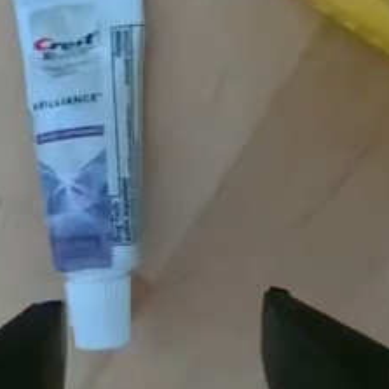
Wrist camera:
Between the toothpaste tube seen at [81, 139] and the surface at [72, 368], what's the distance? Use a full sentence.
A string stretched from the toothpaste tube seen at [81, 139] to the surface at [72, 368] would measure 68 mm.
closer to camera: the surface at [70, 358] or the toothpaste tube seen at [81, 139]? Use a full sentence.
Of the surface at [70, 358] and the toothpaste tube seen at [81, 139], nearest the camera position is the toothpaste tube seen at [81, 139].
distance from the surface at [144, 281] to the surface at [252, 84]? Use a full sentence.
The distance separating the surface at [144, 281] and the surface at [252, 84] is roughly 60 mm.
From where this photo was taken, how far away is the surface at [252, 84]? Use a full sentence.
From the viewpoint of this photo, the surface at [252, 84] is 151 mm away.
